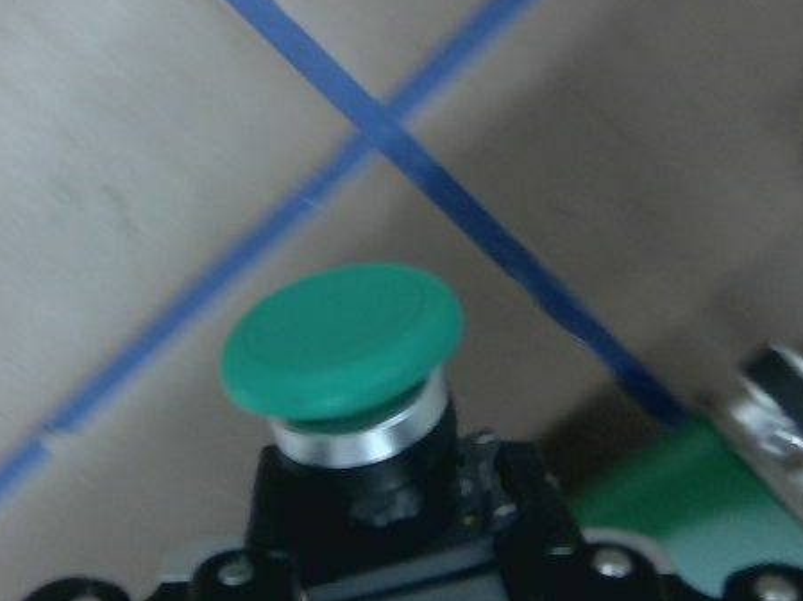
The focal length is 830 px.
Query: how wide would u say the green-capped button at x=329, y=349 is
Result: approximately 4.3 centimetres
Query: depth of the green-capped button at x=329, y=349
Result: approximately 13.9 centimetres
